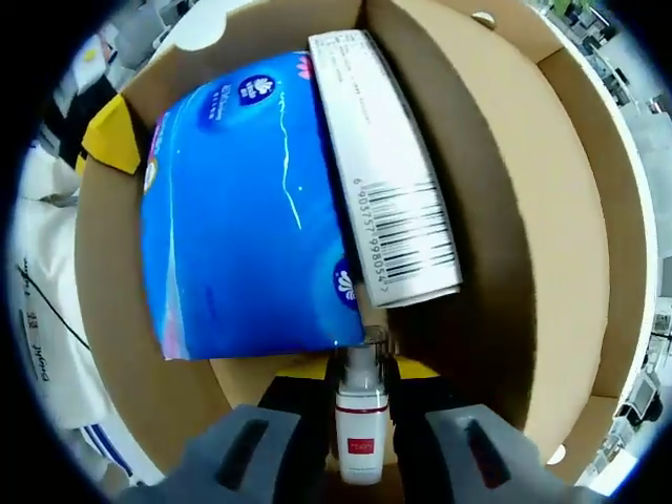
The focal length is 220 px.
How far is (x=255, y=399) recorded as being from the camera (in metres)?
0.122

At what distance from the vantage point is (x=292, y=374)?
0.267ft

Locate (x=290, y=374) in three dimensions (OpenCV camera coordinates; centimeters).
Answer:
(-2.6, 5.1, 8.2)

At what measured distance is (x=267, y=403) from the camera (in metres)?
0.061

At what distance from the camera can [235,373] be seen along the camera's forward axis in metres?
0.127

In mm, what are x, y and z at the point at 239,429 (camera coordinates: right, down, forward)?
(-33, 52, 44)

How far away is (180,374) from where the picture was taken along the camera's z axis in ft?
0.336

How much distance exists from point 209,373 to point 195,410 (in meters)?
0.032

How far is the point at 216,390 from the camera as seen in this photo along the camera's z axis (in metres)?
0.112

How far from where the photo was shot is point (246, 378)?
12.8 cm

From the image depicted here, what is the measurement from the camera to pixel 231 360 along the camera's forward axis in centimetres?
13.1

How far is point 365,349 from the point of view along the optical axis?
0.092 meters

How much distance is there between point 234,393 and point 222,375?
0.052ft

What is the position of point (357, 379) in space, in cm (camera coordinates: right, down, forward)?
(0.2, 5.5, 8.7)
